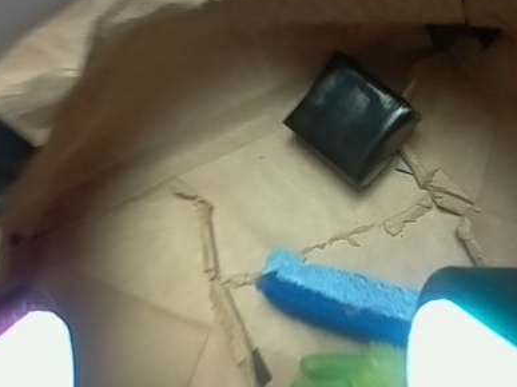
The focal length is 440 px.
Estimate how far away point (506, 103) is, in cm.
20.4
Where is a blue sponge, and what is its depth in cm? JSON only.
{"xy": [342, 300], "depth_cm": 16.4}
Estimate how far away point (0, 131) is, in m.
0.139
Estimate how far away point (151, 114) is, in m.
0.216
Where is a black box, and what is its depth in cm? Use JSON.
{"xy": [350, 116], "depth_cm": 19.4}
